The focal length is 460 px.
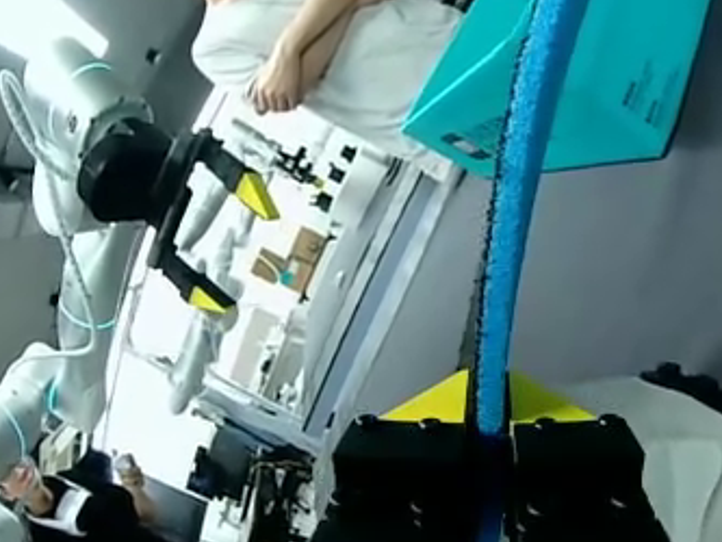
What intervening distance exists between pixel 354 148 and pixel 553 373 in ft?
12.575

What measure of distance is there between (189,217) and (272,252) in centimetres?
304.4

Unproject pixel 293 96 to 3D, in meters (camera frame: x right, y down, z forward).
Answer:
(-0.154, -0.351, 0.896)

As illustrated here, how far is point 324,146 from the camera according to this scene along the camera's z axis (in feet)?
12.891

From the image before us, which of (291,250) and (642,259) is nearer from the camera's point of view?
(642,259)

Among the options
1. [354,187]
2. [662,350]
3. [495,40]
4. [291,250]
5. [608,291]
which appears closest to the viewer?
[662,350]

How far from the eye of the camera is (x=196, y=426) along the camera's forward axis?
4919 mm

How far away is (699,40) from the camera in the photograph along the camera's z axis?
0.799 feet

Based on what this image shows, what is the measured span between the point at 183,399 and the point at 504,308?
1.974 meters

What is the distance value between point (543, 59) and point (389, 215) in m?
1.264

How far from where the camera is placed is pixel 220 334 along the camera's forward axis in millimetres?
1874

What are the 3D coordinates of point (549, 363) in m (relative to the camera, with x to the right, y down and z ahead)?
(0.132, 0.070, 0.304)

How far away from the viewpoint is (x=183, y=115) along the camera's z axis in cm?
441.8

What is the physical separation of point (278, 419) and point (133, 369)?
352.2 cm

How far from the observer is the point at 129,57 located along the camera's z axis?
373.4 cm

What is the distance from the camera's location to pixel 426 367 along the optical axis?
538mm

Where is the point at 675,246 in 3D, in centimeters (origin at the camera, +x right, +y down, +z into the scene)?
(18.2, -1.0, 22.0)

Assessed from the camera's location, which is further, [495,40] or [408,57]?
[408,57]

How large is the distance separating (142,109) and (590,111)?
406 mm

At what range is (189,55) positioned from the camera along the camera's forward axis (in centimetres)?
428.8

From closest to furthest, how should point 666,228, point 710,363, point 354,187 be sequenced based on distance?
1. point 710,363
2. point 666,228
3. point 354,187

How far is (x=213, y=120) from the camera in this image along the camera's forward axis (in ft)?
14.648

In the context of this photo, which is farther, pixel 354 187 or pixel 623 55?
pixel 354 187
